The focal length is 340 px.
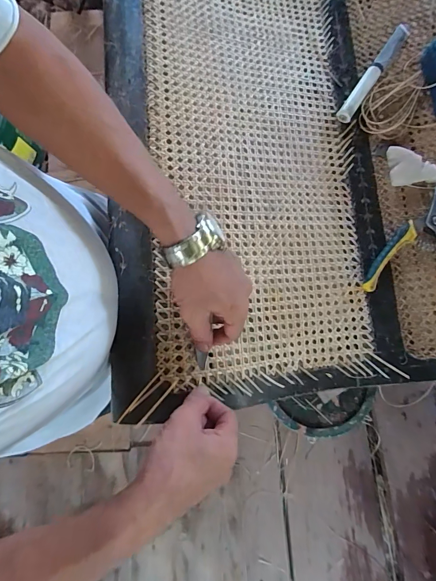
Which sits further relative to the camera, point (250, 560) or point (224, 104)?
point (250, 560)

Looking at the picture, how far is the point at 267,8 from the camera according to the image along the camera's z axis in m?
0.531

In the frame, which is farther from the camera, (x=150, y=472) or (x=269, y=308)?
(x=269, y=308)

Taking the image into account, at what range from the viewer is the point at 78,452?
1243 millimetres

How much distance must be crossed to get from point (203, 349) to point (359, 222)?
12.27 inches

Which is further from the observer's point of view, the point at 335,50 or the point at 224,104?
the point at 335,50

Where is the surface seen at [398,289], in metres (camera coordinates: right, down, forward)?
(0.265, -0.003, 0.489)

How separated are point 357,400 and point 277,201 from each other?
0.653m

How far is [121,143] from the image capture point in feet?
0.957

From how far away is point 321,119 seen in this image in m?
0.520

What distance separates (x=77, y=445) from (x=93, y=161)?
1.232 metres

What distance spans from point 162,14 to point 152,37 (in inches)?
1.71

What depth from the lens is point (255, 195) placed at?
0.466 metres

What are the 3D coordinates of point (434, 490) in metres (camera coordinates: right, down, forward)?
(0.698, 0.638, 1.116)

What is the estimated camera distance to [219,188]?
0.449m

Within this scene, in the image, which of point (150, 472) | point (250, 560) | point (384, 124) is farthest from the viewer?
point (250, 560)

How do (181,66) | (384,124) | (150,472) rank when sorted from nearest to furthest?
(150,472) < (181,66) < (384,124)

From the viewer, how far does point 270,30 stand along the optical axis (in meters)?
0.519

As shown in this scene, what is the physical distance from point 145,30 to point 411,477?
1.385m

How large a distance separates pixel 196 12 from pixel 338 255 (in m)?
0.422

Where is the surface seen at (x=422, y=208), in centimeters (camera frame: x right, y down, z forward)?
(30.2, -12.3, 48.3)

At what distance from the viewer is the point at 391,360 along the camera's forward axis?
0.484m

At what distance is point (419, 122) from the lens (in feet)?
1.641
